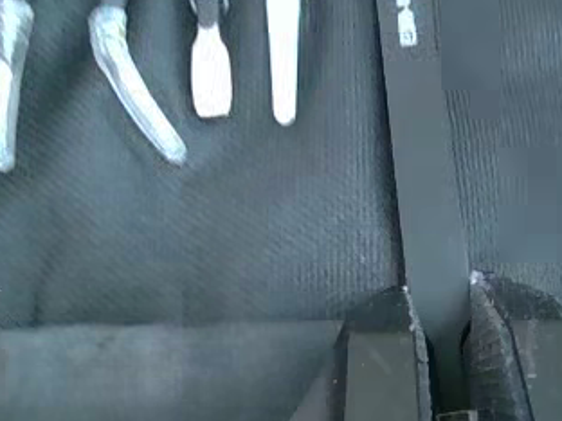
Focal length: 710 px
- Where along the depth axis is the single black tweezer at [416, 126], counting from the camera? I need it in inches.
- 4.4 inches
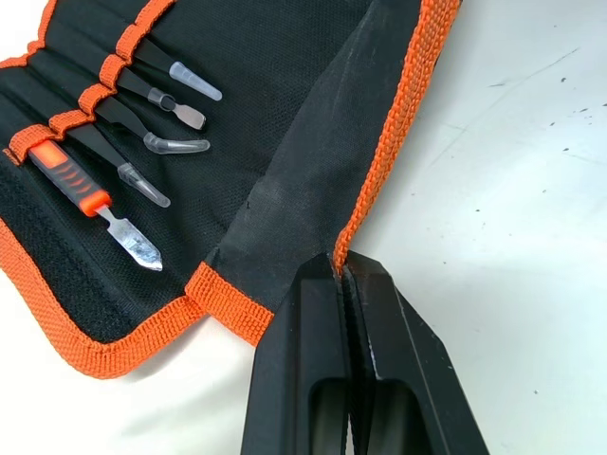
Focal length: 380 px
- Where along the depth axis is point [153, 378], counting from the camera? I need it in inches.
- 4.7 inches
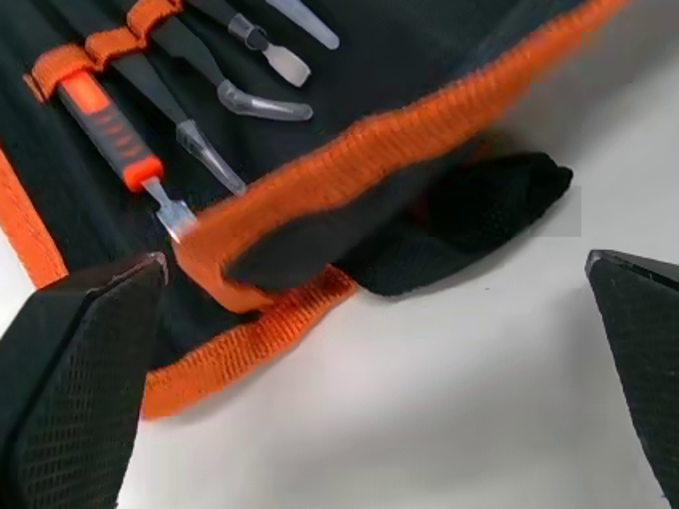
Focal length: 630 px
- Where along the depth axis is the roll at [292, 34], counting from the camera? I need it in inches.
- 6.0 inches
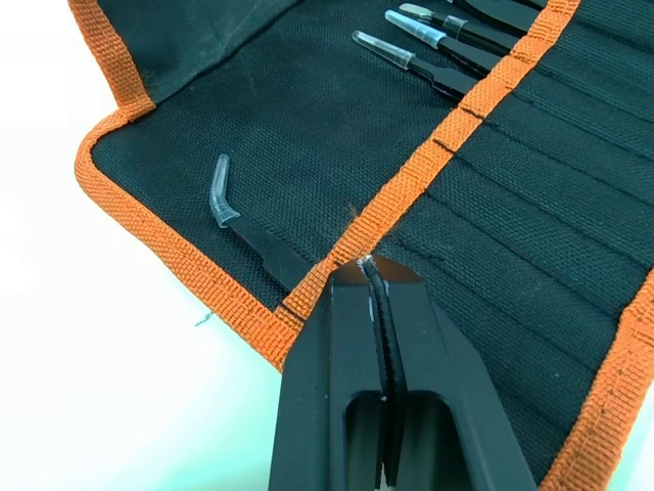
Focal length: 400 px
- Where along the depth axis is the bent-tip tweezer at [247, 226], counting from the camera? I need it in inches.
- 4.6 inches
